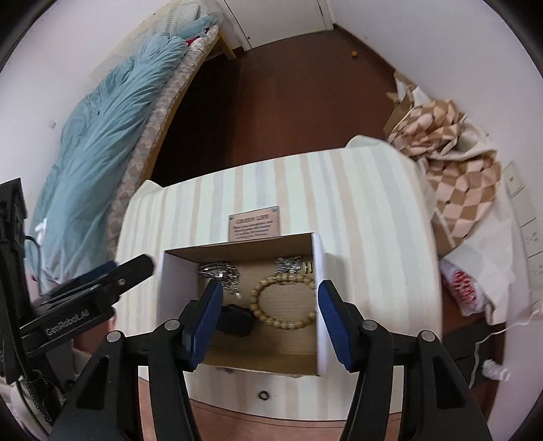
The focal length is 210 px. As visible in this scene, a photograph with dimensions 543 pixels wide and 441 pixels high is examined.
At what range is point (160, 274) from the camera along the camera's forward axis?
213mm

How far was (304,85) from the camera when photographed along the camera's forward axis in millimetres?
1010

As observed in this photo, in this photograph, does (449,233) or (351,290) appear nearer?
(351,290)

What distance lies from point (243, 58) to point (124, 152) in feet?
5.67

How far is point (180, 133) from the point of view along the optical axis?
4.095 feet

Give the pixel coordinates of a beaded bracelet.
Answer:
(263, 313)

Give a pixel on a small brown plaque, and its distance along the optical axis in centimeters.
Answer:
[254, 227], 27.5 centimeters

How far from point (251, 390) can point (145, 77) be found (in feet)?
3.21

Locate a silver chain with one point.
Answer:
(220, 273)

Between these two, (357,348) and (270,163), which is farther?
(270,163)

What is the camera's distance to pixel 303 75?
1055 mm

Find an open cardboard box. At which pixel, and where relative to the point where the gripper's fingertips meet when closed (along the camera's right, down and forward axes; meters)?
(288,345), offset (0.020, 0.091, 0.079)

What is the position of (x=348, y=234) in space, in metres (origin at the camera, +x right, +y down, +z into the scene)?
(0.090, 0.004, 0.230)

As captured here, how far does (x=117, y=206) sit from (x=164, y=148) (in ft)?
3.27

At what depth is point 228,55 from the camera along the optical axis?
4.879 ft

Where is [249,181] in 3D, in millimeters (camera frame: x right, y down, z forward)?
(-30, -73, 303)

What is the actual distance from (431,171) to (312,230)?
0.48 m

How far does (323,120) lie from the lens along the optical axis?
0.87m

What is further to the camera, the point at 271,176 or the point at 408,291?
the point at 271,176

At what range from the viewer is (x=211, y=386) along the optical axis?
0.22m

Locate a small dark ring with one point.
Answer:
[263, 395]

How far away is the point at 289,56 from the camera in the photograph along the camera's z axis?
47.68 inches

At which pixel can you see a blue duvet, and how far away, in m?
[98,149], 0.398 m
